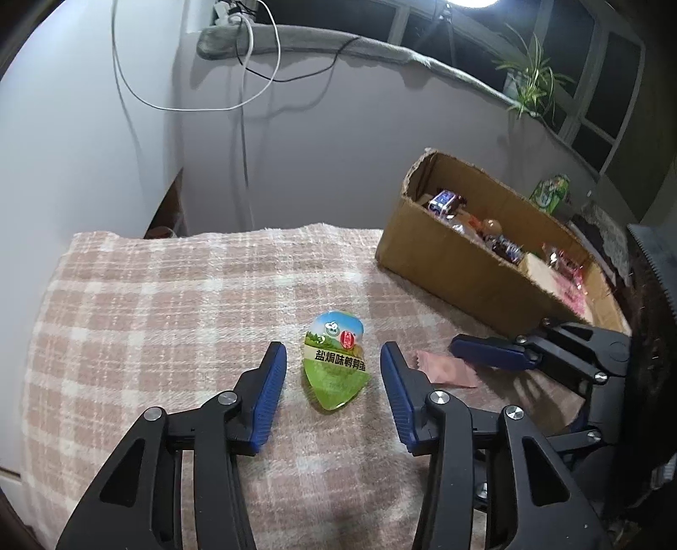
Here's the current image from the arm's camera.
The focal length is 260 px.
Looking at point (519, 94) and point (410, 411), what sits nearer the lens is point (410, 411).
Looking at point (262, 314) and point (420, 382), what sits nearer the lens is point (420, 382).
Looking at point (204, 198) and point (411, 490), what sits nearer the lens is point (411, 490).
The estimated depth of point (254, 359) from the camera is 13.4 cm.
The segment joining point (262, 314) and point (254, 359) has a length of 3.0 cm.
